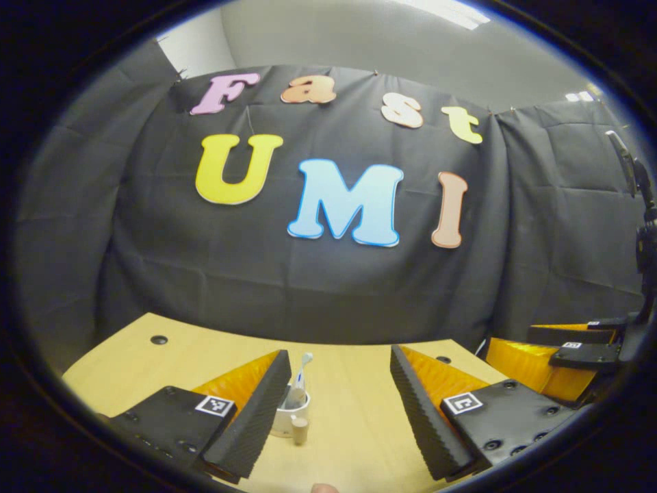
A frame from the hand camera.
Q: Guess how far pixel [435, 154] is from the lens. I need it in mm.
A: around 811mm
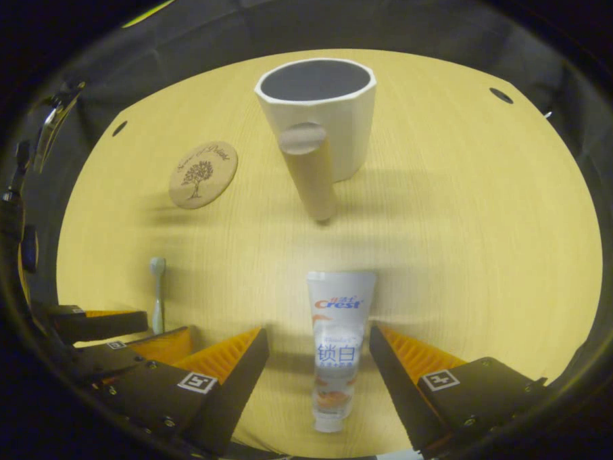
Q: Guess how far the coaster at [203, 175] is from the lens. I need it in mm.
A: around 206mm
